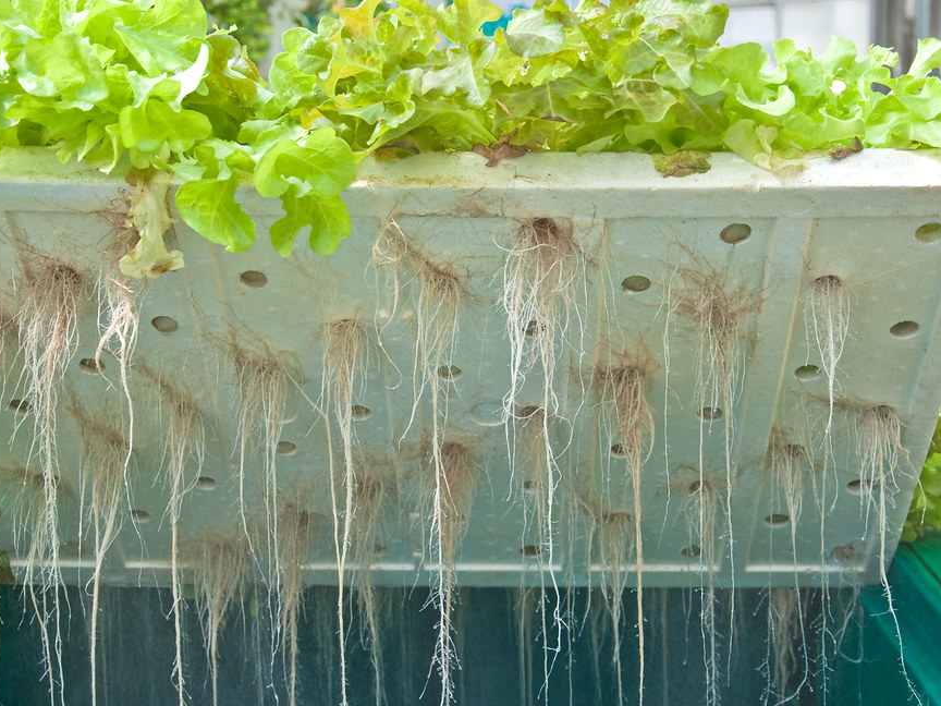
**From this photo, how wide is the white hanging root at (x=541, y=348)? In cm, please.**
5 centimetres.

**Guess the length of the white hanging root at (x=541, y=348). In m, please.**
0.35 metres.

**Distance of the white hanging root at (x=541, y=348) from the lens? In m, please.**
1.01 metres.

